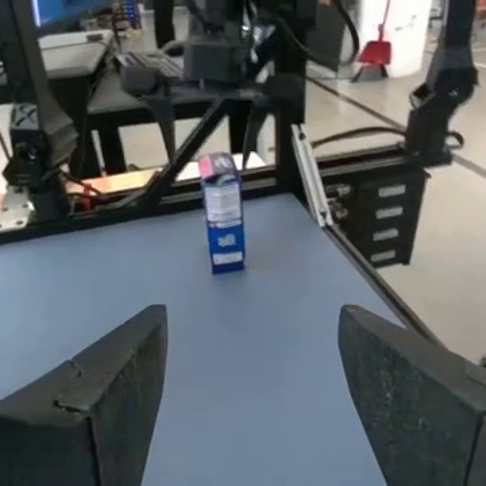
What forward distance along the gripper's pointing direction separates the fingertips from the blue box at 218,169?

37.3 cm

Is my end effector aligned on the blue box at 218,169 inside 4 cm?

Yes

